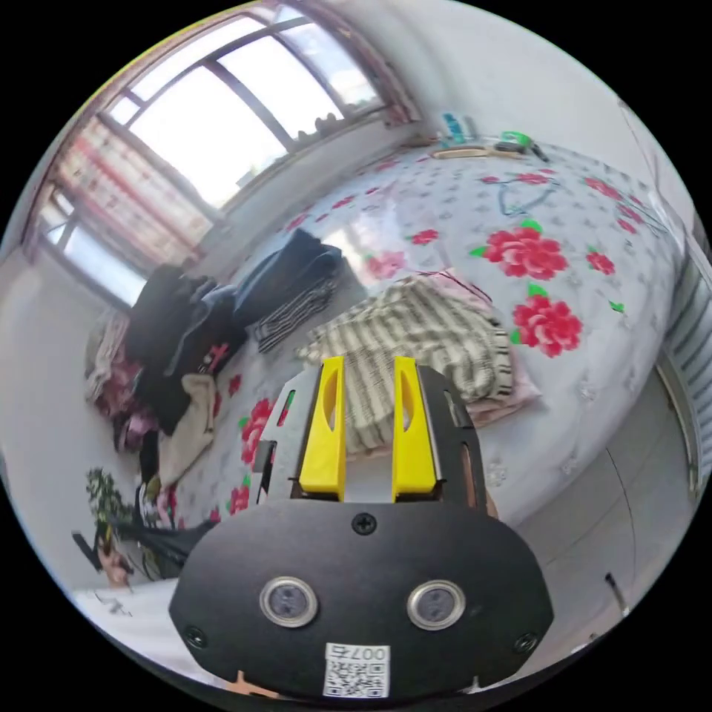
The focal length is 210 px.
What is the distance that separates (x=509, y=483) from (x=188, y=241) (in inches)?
81.61

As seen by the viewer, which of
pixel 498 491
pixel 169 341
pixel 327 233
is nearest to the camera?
pixel 498 491

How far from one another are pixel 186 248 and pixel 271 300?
1.46 metres

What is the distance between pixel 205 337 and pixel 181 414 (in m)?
0.38

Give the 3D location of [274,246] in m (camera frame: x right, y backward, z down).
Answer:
(-0.508, -1.109, -0.710)

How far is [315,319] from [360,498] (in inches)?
17.47

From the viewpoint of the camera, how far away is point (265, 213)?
4.090 feet

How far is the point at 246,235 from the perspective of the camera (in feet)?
4.27

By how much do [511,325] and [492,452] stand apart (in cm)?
21.2

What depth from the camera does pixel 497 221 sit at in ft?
1.32

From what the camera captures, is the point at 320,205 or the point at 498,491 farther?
the point at 320,205

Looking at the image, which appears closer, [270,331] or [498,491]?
[498,491]

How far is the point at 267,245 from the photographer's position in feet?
3.95

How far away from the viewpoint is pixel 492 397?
0.787ft

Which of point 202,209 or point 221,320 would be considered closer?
point 221,320

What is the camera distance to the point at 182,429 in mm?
645

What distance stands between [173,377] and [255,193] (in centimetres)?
138.0

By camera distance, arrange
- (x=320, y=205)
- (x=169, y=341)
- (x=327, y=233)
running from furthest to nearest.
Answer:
(x=320, y=205), (x=327, y=233), (x=169, y=341)

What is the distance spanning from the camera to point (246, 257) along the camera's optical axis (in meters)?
1.33

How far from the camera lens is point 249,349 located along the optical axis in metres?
0.68

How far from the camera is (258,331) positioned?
1.904ft

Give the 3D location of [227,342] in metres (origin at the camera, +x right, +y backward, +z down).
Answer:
(-0.477, -0.681, -0.073)

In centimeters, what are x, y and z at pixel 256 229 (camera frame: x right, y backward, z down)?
(-77.1, -130.2, -101.8)
